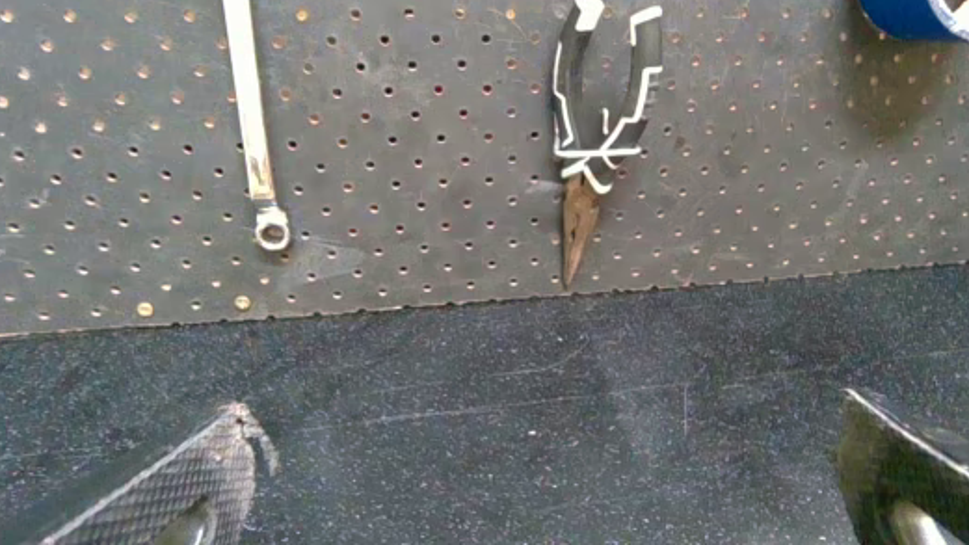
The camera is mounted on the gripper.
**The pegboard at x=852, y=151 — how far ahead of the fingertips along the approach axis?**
about 294 mm

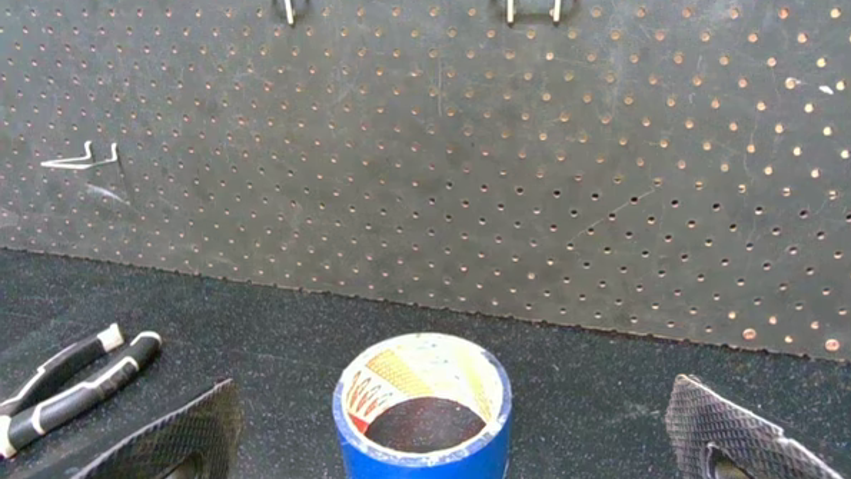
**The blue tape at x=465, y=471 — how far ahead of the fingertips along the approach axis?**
about 62 mm

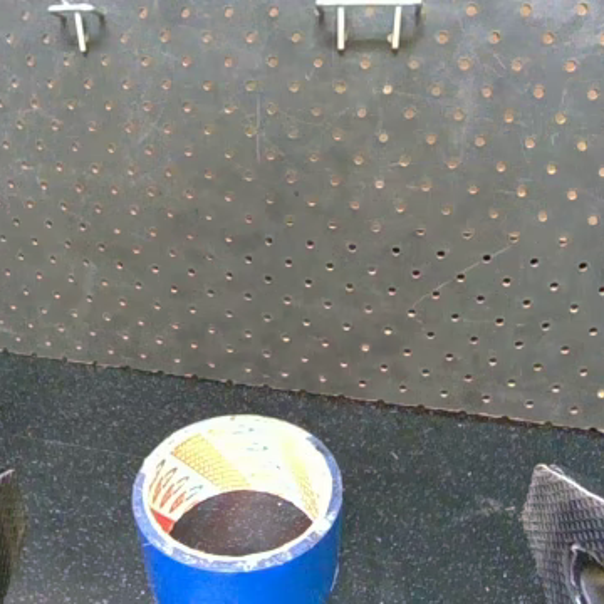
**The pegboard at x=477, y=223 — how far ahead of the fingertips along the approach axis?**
about 226 mm

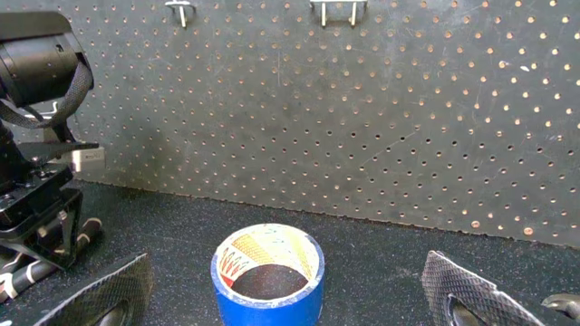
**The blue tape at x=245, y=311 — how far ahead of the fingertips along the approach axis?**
about 57 mm

